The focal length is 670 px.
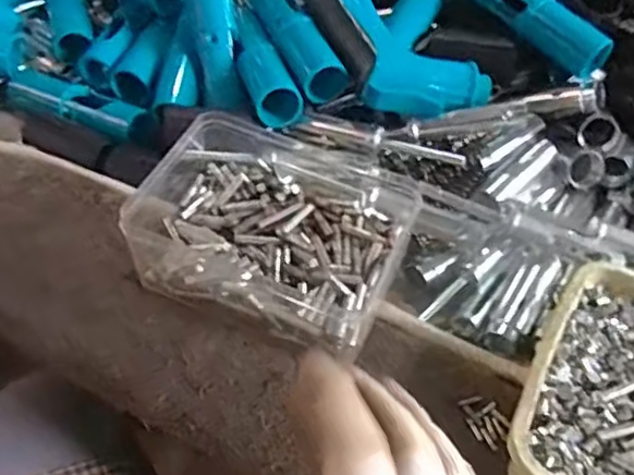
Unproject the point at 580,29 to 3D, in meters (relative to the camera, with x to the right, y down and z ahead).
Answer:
(0.174, -0.135, 0.461)

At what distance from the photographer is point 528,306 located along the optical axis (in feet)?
1.315

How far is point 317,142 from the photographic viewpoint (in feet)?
1.470

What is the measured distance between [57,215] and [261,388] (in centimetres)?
17.7

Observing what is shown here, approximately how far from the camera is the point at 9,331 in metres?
0.405

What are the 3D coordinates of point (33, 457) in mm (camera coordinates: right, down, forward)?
(-231, 180, 525)

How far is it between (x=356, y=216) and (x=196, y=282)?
0.332ft

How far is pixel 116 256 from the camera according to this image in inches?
15.71

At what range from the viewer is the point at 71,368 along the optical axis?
388mm

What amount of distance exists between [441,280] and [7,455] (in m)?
0.369

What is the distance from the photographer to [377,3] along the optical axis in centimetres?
52.1

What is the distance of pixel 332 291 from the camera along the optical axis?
36.1 centimetres

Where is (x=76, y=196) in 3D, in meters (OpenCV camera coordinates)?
(-0.154, -0.024, 0.430)

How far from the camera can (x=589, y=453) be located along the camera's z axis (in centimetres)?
30.0

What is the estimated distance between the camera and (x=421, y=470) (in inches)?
8.54

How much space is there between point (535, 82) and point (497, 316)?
0.214 m
